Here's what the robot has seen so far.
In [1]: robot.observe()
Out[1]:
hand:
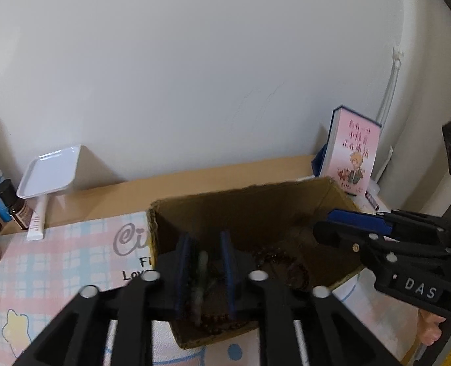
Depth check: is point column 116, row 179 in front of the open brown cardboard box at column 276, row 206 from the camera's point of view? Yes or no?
no

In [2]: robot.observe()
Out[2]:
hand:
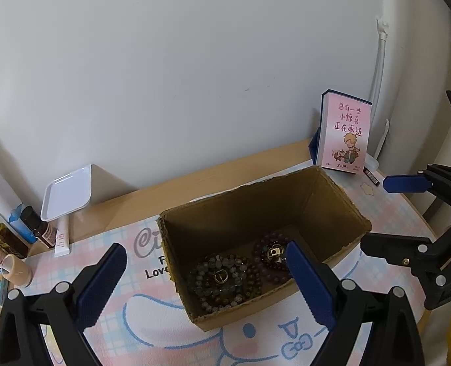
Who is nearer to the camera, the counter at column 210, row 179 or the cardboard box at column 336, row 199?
the cardboard box

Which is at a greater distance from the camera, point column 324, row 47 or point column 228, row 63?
point column 324, row 47

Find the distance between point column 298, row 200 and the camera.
240 mm

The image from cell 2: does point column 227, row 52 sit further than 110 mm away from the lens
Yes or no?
yes

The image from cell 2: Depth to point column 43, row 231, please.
218 mm

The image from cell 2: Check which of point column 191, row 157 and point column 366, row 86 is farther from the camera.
point column 366, row 86

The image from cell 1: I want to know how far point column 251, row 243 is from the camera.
217 mm

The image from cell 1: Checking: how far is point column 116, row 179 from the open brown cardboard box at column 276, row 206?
266 mm

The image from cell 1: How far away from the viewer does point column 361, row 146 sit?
317 mm

